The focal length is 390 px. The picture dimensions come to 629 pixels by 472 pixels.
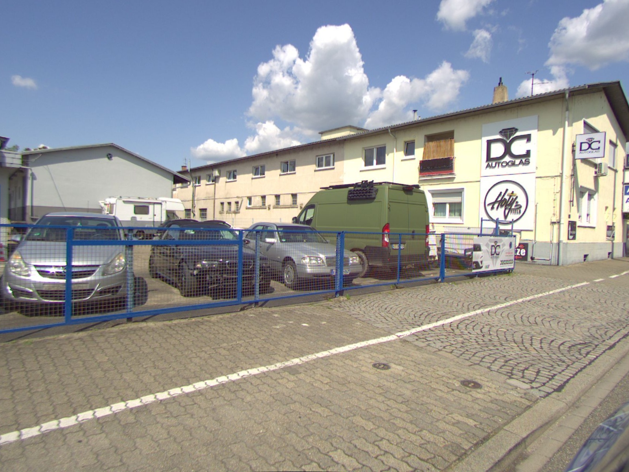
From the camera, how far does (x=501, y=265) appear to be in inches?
503

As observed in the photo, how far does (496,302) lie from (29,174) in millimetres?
31364

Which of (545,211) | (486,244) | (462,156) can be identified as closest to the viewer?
(486,244)

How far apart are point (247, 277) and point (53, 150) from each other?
95.8 ft

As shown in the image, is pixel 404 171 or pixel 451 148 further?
pixel 404 171

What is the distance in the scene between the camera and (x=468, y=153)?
20362 millimetres

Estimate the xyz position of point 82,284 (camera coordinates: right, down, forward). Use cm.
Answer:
(-323, 66, 531)

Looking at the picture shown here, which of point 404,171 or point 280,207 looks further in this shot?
point 280,207

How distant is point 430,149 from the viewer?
2168 centimetres

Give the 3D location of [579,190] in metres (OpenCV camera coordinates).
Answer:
(11.64, -1.93, 17.67)

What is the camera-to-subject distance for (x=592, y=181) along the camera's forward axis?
62.8 ft

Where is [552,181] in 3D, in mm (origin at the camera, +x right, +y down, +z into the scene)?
(10453, -2315, 17592)

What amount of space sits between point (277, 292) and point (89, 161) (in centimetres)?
2856

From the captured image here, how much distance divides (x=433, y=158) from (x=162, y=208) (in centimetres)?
1798

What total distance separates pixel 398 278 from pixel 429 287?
60.4 inches

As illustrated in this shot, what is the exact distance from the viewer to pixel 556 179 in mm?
17493

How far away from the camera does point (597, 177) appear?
19.6 meters

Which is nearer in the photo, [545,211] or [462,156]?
[545,211]

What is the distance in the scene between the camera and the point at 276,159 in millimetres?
32346

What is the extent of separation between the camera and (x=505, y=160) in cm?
1900

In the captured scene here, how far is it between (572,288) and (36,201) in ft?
106

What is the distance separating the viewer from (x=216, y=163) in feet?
127

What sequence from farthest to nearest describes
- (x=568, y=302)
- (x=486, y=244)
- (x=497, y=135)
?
(x=497, y=135)
(x=486, y=244)
(x=568, y=302)
